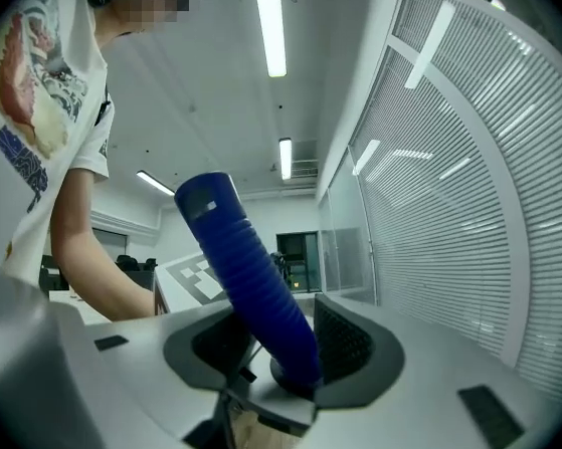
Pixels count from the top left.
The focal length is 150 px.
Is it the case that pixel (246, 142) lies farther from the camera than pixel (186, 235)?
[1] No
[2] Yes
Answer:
1
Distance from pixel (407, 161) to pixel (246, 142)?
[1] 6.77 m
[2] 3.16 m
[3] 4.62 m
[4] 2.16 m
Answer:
2
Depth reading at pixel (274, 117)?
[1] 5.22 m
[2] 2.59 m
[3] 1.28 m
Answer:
2
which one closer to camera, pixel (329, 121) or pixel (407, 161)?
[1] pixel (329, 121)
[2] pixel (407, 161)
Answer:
2
